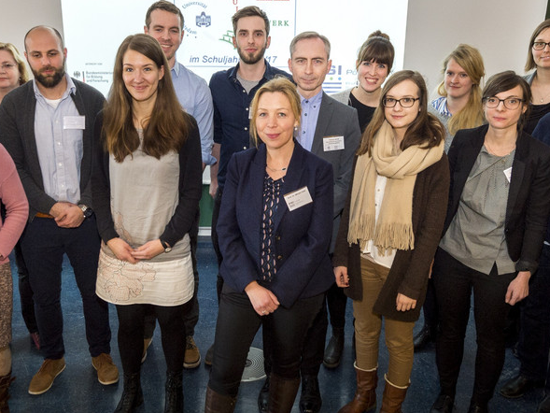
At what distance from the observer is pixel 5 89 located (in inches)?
109

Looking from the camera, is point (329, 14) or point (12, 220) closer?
point (12, 220)

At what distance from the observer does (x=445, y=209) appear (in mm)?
2002

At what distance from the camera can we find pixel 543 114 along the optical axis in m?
2.71

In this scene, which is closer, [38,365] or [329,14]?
[38,365]

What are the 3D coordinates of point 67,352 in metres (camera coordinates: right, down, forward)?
(-1.22, 0.86, 2.91)

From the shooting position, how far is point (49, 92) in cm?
230

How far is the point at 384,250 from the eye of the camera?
2083mm

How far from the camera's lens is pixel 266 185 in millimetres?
1884

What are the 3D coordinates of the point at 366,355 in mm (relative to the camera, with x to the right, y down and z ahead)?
(407, 668, 2273)

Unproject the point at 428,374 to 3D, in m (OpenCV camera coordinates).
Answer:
(0.84, 0.93, 2.83)

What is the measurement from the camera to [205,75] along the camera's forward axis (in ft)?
13.8

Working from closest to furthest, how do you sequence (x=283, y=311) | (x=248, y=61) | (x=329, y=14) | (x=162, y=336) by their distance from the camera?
(x=283, y=311) < (x=162, y=336) < (x=248, y=61) < (x=329, y=14)

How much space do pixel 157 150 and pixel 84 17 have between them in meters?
2.62

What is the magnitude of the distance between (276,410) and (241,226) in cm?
79

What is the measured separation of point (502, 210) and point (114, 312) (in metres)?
2.62

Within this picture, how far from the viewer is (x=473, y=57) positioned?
2.52 meters

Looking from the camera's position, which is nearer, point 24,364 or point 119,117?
point 119,117

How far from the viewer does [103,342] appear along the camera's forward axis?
8.57 feet

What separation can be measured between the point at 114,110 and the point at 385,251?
124cm

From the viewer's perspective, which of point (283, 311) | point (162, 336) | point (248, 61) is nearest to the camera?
point (283, 311)

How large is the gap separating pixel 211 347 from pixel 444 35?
3.23 metres

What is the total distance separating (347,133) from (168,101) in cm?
86
